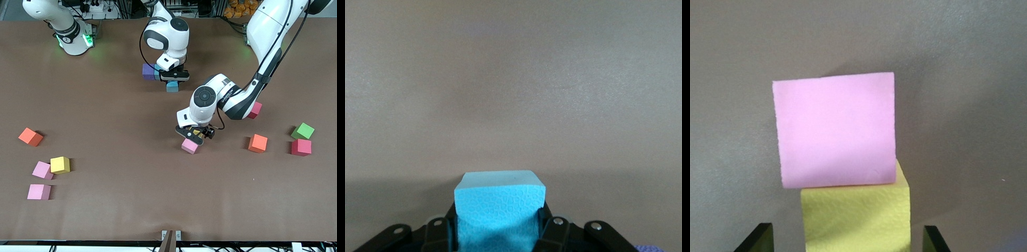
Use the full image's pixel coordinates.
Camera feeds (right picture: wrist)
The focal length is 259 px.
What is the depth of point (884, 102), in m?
0.13
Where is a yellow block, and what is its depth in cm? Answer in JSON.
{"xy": [857, 234], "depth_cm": 14.1}
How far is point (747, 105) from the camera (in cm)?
19.5
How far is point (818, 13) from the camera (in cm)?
18.3
